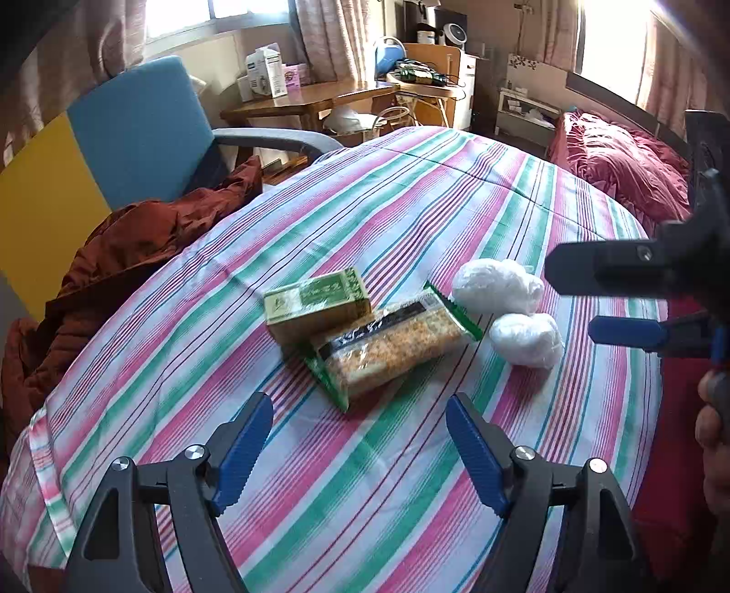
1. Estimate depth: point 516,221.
Estimated at 11.2 in.
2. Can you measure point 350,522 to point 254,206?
Approximately 13.7 in.
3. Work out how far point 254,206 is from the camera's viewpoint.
Close to 12.7 in.
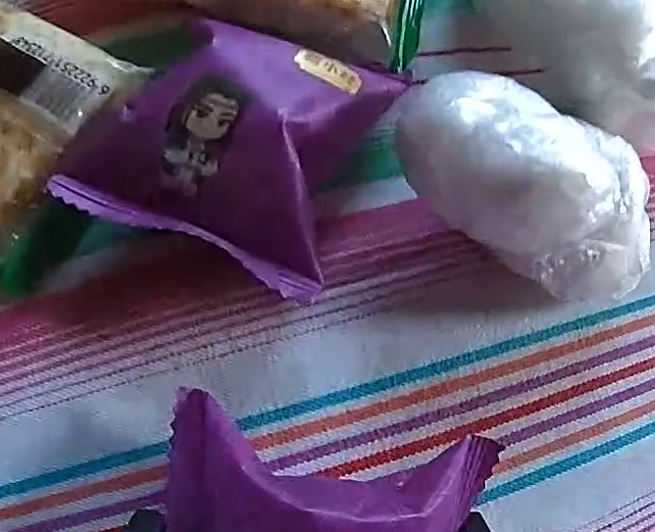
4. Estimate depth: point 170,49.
Estimated at 5.8 in.
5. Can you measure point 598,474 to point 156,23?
Approximately 6.4 in.
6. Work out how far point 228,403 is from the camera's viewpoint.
Close to 4.9 in.
